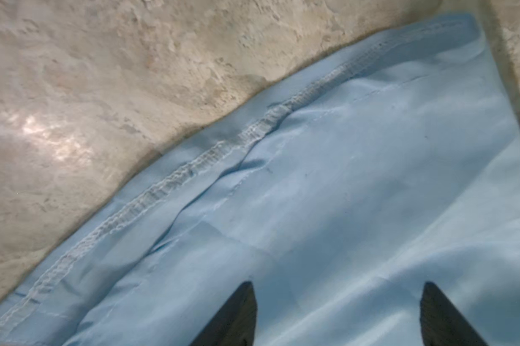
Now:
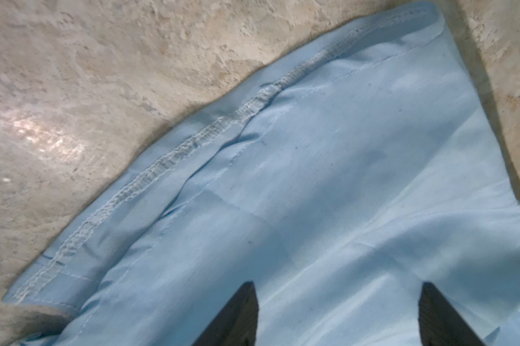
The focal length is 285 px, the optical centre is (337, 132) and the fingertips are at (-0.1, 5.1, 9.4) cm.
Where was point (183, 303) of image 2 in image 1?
[177, 344]
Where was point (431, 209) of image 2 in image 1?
[454, 243]
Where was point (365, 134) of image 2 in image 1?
[385, 162]
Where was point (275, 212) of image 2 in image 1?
[280, 245]
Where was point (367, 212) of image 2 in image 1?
[385, 251]
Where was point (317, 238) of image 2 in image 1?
[326, 279]
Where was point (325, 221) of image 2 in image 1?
[336, 260]
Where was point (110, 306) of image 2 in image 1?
out of view
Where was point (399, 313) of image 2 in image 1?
out of view
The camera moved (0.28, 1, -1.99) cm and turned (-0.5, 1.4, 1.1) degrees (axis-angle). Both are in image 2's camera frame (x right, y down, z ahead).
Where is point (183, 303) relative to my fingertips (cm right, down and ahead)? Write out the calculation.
Same point in image 1: (177, 344)
Lens distortion: small
With the camera's turn undone = (177, 344) rotated by (0.5, -1.4, -1.1) degrees = (173, 346)
Disparity in y = 346 − 303 = 43 px
Pixels from centre = 346 − 132 = 214 px
Depth = (focal length × move down − pixels from centre × move ahead) / disparity = (285 × 1 − 214 × (-1.99)) / 43 = (285 − (-425.86)) / 43 = 710.86 / 43 = 16.5 cm
Right of the camera ≈ -8.9 cm
Down from the camera ≈ 9.3 cm
From the fingertips = (right, down, depth) − fingertips = (-8.9, 9.3, 16.5) − (-0.1, 5.1, 9.4) = (-8.8, 4.2, 7.1) cm
Between the fingers? no
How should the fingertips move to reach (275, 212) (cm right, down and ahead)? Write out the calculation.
Same point in image 1: (280, 245)
Lens distortion: small
With the camera's turn undone = (280, 245) rotated by (0.5, -1.4, -1.1) degrees = (275, 244)
Disparity in y = 244 − 212 = 32 px
Pixels from centre = 244 − 132 = 112 px
Depth = (focal length × move down − pixels from centre × move ahead) / disparity = (285 × 1 − 112 × (-1.99)) / 32 = (285 − (-222.88)) / 32 = 507.88 / 32 = 15.9 cm
Right of the camera ≈ -3.5 cm
Down from the camera ≈ 4.2 cm
From the fingertips = (right, down, depth) − fingertips = (-3.5, 4.2, 15.9) − (-0.1, 5.1, 9.4) = (-3.4, -0.9, 6.5) cm
Between the fingers? no
